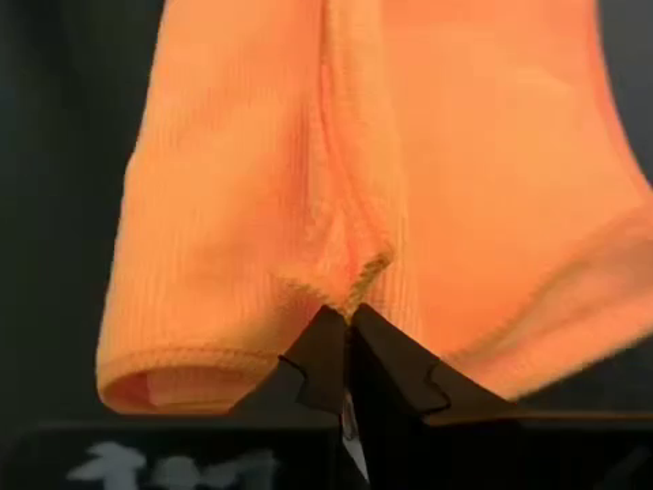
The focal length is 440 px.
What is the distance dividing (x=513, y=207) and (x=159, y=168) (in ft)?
0.39

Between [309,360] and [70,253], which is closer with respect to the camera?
[309,360]

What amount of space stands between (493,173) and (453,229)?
1.15 inches

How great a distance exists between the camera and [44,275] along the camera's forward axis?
0.13m

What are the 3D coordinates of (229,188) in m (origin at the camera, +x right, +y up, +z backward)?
(-0.031, 0.018, -0.137)

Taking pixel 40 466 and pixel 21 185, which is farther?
pixel 21 185

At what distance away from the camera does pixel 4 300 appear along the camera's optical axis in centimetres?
12.8

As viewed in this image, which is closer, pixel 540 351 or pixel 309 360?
pixel 309 360

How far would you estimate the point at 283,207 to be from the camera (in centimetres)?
13.5

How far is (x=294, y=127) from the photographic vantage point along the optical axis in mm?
148

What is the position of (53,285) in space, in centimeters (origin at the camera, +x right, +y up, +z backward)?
(-8.4, -1.2, -13.1)

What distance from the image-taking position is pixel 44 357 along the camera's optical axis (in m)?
0.12

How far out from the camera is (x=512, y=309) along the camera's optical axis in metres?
0.14

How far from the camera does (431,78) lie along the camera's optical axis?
178 millimetres

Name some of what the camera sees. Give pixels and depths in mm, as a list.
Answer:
- orange towel (271, 204): 135 mm

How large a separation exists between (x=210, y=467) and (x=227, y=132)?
127 mm

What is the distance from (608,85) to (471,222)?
9.9cm

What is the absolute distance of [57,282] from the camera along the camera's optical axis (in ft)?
0.43
